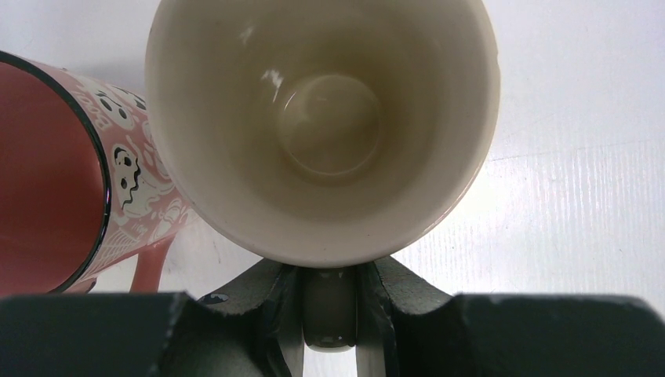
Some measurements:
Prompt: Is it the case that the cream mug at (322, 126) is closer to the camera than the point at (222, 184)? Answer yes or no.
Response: no

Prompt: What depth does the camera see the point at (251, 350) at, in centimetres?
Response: roughly 5.2 cm

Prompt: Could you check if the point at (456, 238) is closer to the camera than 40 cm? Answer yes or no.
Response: yes

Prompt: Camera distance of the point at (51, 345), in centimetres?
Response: roughly 3.0 cm

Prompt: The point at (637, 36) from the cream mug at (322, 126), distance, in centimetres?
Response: roughly 21.5 cm

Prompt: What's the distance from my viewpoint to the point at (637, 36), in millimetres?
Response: roughly 214 mm

